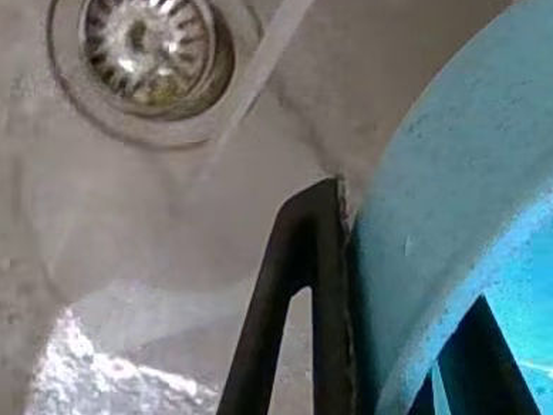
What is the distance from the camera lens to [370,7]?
55.0 centimetres

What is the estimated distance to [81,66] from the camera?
476 millimetres

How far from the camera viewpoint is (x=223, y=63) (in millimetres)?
502

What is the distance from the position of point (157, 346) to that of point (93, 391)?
3.8cm

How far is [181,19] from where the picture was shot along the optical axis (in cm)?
50.2

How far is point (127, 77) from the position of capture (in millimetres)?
484

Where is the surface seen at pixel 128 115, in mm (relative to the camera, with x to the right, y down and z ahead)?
(-73, -46, 478)

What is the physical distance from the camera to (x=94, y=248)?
0.453 meters

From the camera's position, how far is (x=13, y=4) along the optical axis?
471 millimetres

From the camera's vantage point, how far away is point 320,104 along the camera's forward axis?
20.49 inches

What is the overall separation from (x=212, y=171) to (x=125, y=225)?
55 mm

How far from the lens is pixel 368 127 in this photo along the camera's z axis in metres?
0.525

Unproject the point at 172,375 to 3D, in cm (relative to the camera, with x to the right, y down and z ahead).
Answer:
(-4.8, 8.2, 44.6)

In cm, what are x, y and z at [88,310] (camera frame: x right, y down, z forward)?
(-8.8, 5.0, 44.3)

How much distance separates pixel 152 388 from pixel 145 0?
0.668 feet
